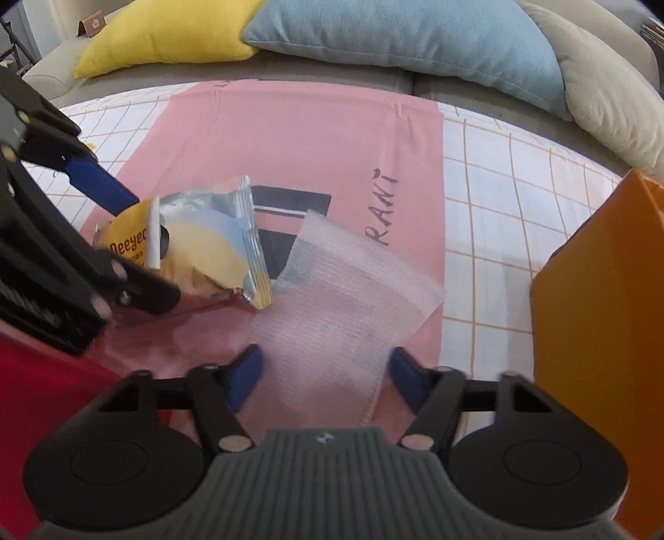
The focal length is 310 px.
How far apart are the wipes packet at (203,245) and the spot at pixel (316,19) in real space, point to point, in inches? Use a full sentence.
Going straight from the wipes packet at (203,245) to the spot at pixel (316,19) covers 12.6 inches.
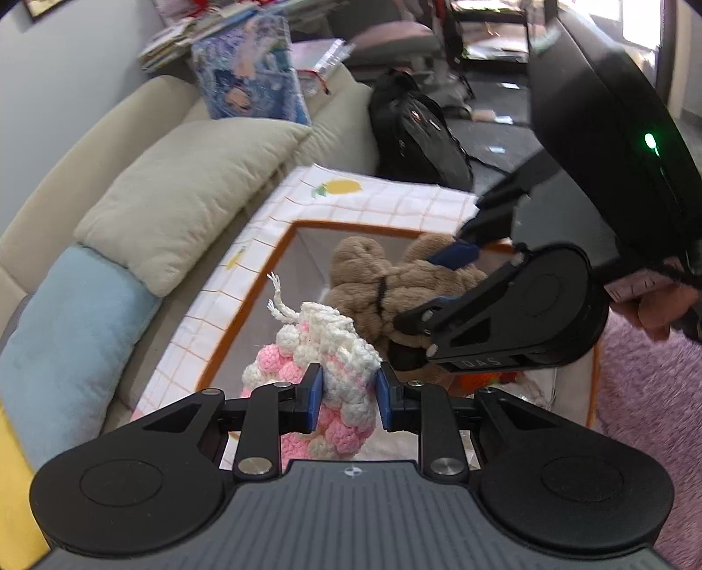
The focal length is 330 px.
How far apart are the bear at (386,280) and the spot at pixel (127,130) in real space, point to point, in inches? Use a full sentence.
Going straight from the bear at (386,280) to the spot at pixel (127,130) covers 47.5 inches.
